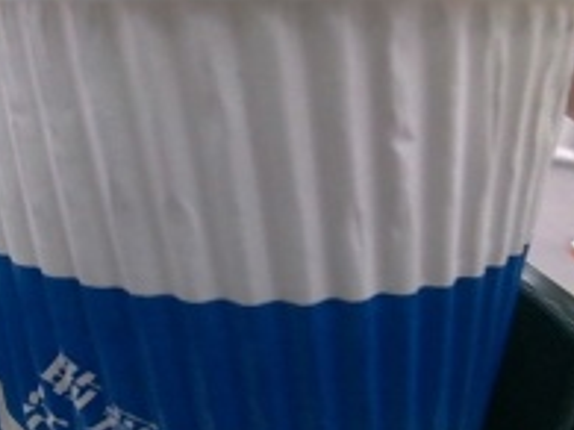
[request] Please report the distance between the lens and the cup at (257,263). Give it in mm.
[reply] around 59 mm
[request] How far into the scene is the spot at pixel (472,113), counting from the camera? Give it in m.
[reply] around 0.062 m
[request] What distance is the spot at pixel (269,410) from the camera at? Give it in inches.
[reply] around 2.5 in
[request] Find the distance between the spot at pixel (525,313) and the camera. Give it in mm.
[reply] around 90 mm
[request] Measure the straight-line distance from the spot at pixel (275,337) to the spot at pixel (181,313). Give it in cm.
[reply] around 0.9 cm
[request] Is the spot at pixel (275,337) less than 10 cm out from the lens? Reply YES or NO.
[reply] YES
